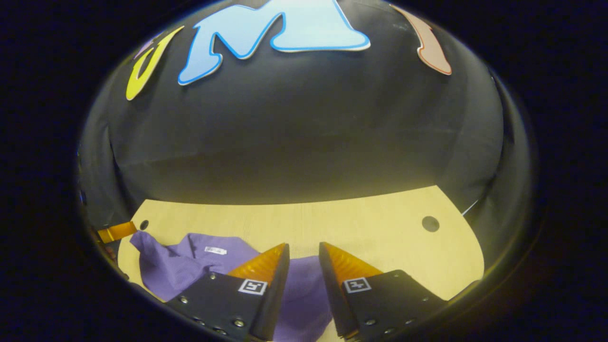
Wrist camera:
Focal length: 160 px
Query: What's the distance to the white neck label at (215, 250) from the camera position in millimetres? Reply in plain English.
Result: The white neck label at (215, 250) has a depth from the camera of 236 mm.
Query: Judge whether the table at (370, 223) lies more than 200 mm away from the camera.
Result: yes
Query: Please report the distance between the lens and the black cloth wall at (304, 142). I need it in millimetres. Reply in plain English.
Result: The z-distance from the camera to the black cloth wall at (304, 142) is 272 mm.
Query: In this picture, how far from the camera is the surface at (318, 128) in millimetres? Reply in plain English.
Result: The surface at (318, 128) has a depth from the camera of 254 mm.
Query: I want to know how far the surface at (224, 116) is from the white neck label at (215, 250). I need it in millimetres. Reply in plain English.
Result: The straight-line distance between the surface at (224, 116) and the white neck label at (215, 250) is 300 mm.
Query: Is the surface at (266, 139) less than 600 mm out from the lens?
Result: yes
